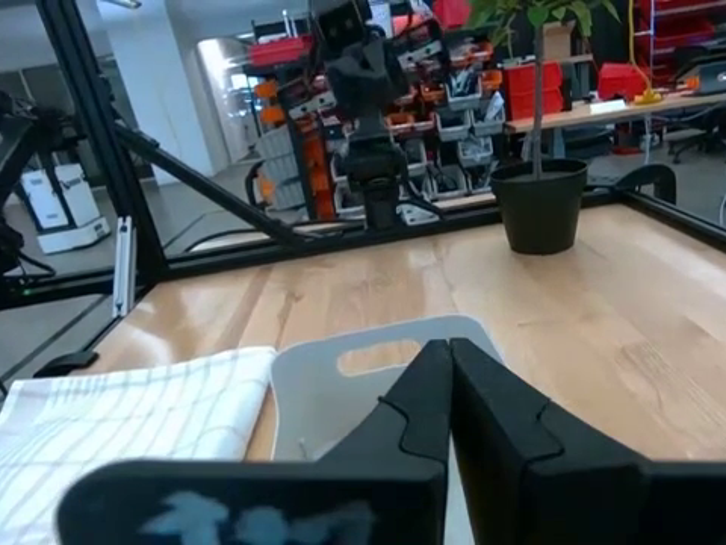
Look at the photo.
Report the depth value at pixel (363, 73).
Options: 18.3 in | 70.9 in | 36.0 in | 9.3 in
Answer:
18.3 in
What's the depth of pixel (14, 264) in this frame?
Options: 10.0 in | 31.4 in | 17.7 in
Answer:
31.4 in
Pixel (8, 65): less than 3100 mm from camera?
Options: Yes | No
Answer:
No
